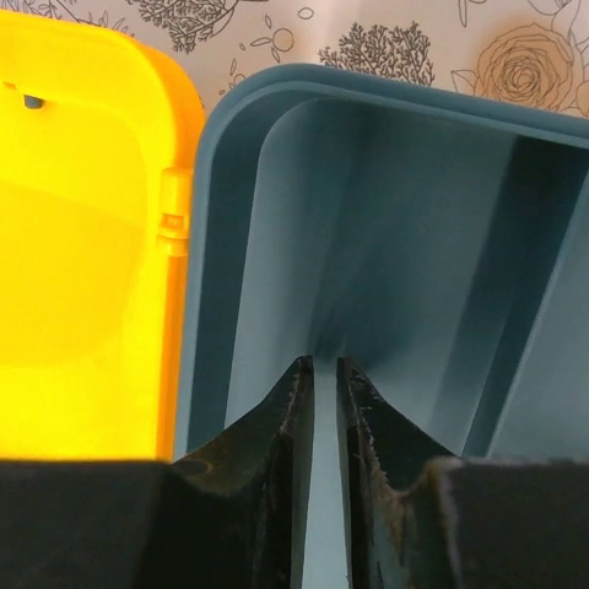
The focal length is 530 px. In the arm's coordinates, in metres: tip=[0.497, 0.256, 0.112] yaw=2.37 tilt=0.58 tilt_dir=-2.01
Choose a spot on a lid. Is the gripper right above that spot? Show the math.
Lid: pixel (17, 122)
Going straight down, the gripper lands at: (325, 364)
Gap right in the picture ≈ -0.109 m
Gap up in the picture ≈ 0.065 m
Picture right, in the arm's axes = (cos(yaw), sin(yaw)) = (cos(2.37), sin(2.37)) = (-0.717, 0.697)
Picture up, in the arm's axes = (-sin(yaw), cos(yaw)) = (-0.697, -0.717)
Move = gap right · picture right + gap up · picture up = -0.109 · (-0.717, 0.697) + 0.065 · (-0.697, -0.717) = (0.033, -0.123) m
Goal = tip + move = (0.497, 0.256) + (0.033, -0.123) = (0.530, 0.133) m
Distance to move = √(0.033² + (-0.123)²) = 0.127 m
Lined up (within 0.02 m)? 0.127 ≥ 0.02, so no
